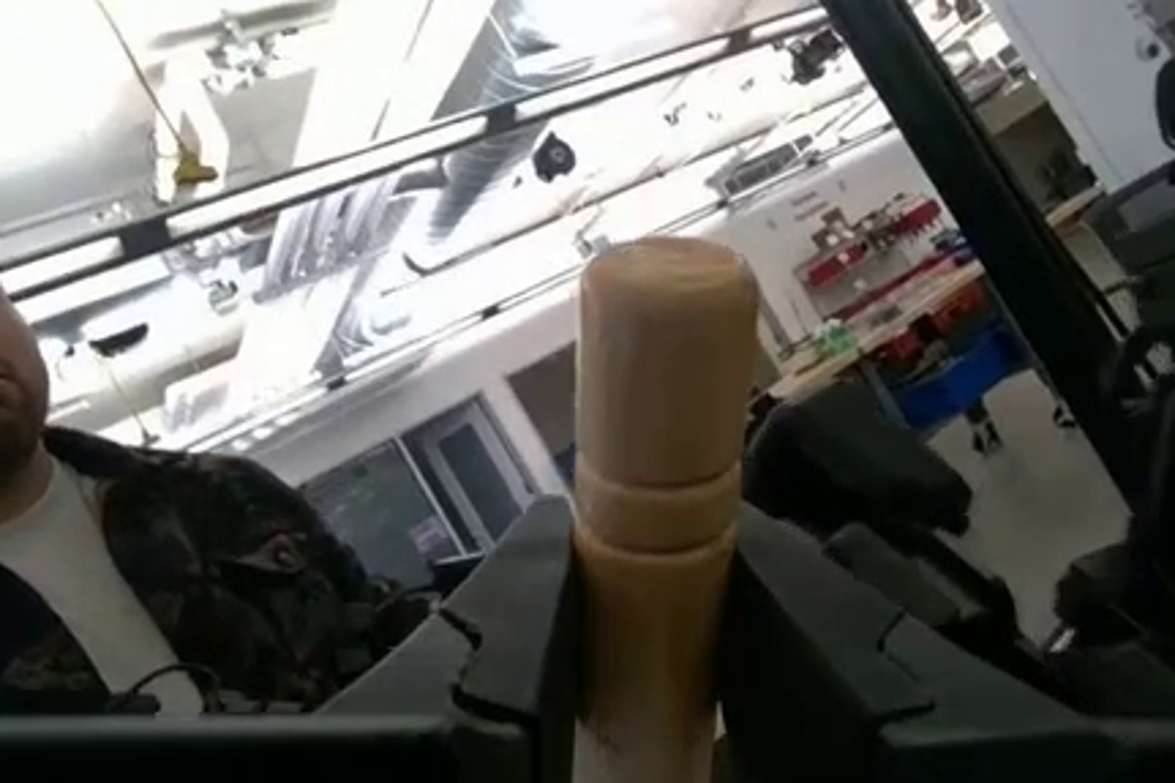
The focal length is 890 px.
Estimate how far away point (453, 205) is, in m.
4.311
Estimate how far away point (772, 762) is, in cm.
8.1
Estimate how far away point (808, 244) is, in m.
5.153
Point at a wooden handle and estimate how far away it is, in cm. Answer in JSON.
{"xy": [669, 287], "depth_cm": 7.6}
